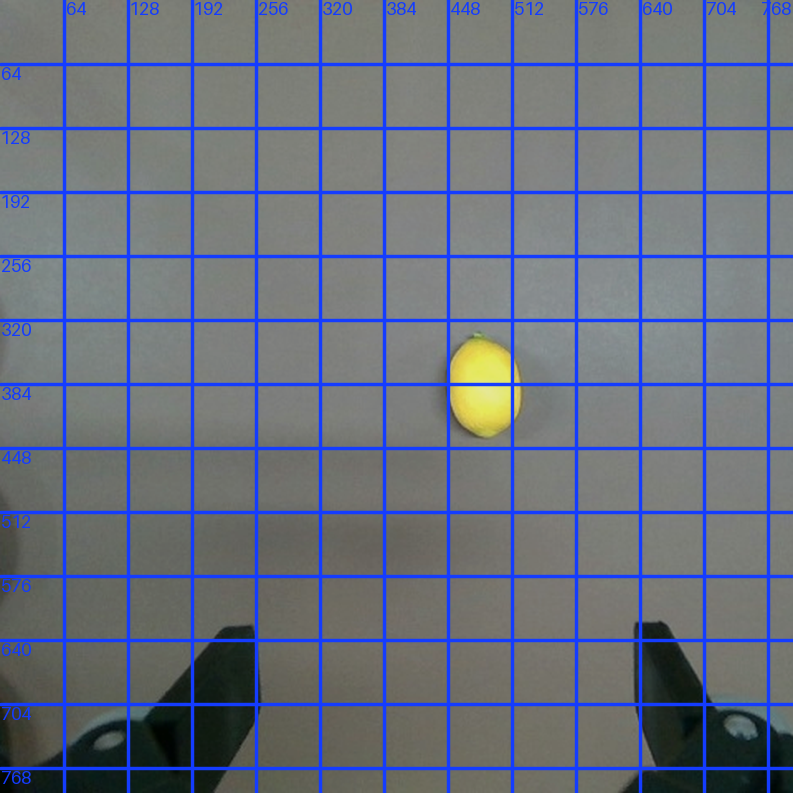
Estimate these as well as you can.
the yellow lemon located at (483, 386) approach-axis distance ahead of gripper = 377 mm
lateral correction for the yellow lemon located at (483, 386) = 9 mm right
